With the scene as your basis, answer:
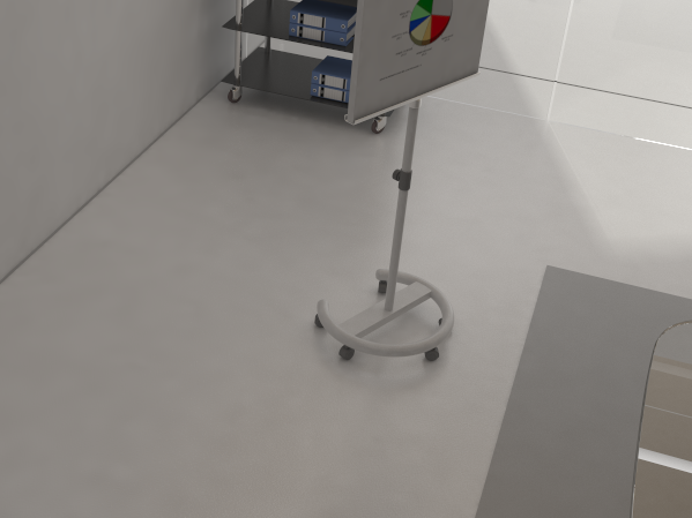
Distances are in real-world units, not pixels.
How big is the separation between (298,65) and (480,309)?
7.46 feet

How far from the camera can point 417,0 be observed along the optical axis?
3.31 metres

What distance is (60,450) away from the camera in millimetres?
3444

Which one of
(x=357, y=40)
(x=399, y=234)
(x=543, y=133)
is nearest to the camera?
(x=357, y=40)

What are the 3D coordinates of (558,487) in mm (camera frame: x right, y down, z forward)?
(715, 769, 3491)

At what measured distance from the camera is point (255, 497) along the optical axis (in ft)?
11.0

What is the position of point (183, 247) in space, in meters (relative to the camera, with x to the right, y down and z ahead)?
(-0.72, -0.05, 4.51)

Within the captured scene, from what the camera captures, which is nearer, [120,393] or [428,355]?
[120,393]

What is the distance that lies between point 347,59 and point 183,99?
941mm

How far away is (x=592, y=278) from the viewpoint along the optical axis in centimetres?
456

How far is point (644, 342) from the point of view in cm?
420

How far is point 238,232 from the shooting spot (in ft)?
15.3

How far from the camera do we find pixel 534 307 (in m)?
4.35

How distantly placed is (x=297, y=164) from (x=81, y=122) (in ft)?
3.84

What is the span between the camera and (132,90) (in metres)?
4.92

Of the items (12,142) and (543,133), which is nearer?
(12,142)

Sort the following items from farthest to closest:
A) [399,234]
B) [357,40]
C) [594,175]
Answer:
[594,175] > [399,234] > [357,40]

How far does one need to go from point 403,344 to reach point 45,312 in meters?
1.43

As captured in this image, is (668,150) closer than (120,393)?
No

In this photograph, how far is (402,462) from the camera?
3.53 metres

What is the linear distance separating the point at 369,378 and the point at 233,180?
5.13 ft

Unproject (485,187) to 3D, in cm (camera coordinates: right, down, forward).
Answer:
(70, -36, 518)

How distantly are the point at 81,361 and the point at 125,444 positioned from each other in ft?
1.58
